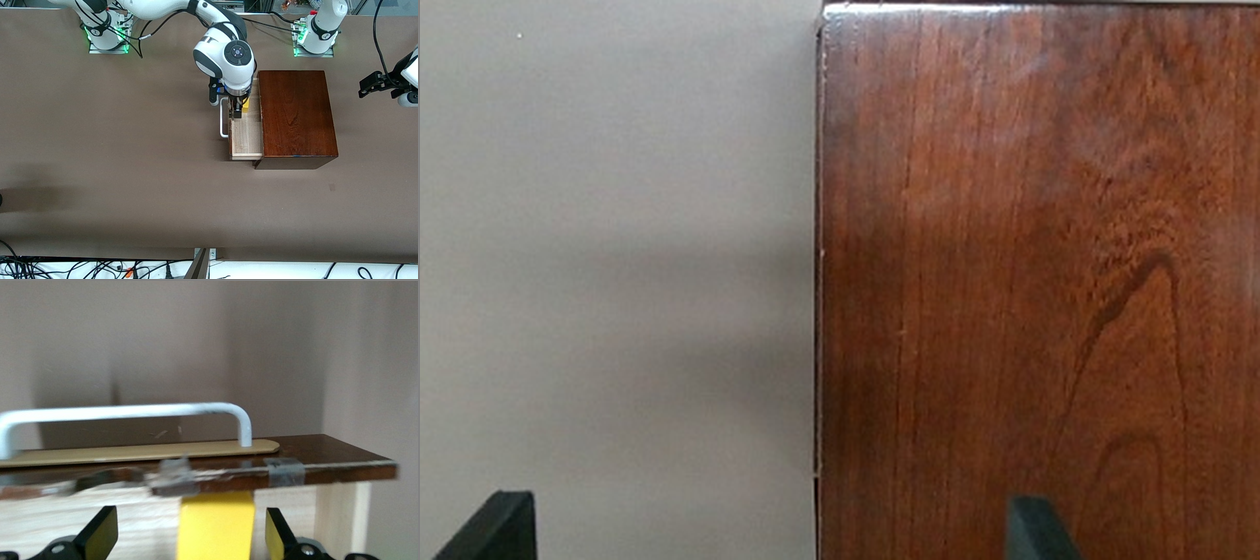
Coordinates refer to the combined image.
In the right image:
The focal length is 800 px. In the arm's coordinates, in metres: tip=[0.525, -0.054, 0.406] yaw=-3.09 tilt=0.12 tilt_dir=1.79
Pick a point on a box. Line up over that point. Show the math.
Box: pixel (1085, 329)
Spot straight below the gripper: (795, 180)
Gap right in the picture: about 0.138 m
Gap up in the picture: about -0.040 m
Picture right, in the arm's axes = (cos(yaw), sin(yaw)) = (cos(-3.09), sin(-3.09)) = (-0.999, -0.052)
Picture up, in the arm's axes = (-sin(yaw), cos(yaw)) = (0.052, -0.999)
Move = gap right * picture right + gap up * picture up = 0.138 * (-0.999, -0.052) + (-0.040) * (0.052, -0.999) = (-0.140, 0.033) m
New position = tip + move = (0.525, -0.054) + (-0.140, 0.033) = (0.385, -0.021) m
Length of the move = sqrt((-0.140)^2 + 0.033^2) = 0.144 m
Lined up to begin with (within 0.02 m)? 0.144 >= 0.02, so no
